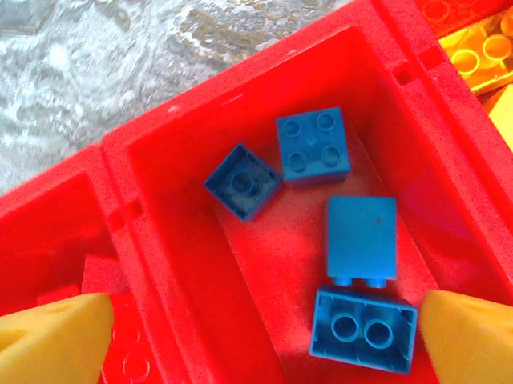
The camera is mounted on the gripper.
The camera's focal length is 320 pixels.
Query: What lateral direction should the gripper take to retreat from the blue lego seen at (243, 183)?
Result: right
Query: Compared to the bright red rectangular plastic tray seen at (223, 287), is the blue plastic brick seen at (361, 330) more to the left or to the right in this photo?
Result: right
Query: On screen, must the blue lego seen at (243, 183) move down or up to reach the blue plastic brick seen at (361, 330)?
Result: down
